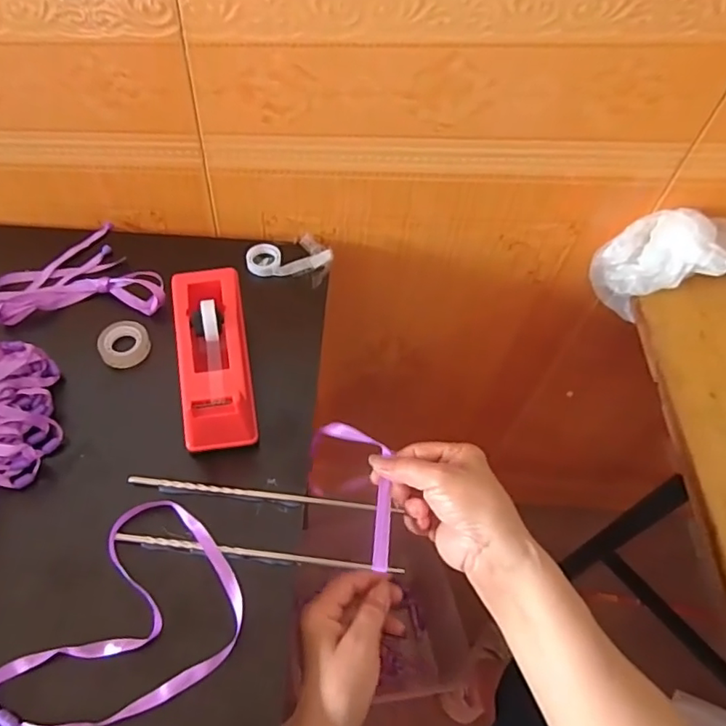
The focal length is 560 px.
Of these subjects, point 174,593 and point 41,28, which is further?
point 41,28

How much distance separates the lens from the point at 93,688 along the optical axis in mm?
351

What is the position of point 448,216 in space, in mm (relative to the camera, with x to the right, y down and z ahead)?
(85, -154, 639)

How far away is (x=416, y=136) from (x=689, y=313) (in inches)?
12.68

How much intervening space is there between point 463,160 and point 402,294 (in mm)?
203

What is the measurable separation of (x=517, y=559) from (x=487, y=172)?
373mm

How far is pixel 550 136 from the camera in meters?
0.56

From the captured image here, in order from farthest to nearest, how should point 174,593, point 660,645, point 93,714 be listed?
point 660,645, point 174,593, point 93,714

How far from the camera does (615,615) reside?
1200mm

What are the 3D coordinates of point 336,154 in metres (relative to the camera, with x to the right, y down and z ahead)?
(-0.030, -0.204, 0.574)

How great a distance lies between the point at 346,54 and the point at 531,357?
499mm

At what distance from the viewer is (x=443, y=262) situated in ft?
2.30

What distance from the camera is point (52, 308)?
1.810 feet

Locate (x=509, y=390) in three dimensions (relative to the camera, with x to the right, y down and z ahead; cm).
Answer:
(21.6, 4.5, 90.8)

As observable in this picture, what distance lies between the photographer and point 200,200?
61.5 cm

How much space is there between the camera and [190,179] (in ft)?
1.95

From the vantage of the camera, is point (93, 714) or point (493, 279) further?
point (493, 279)

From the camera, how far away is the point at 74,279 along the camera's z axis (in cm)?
57.7

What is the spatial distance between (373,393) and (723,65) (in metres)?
0.56

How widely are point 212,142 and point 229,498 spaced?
351mm

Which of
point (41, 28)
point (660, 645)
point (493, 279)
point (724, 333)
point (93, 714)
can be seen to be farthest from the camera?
point (660, 645)

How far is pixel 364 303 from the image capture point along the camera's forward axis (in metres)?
0.75

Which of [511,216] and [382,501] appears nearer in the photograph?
[382,501]
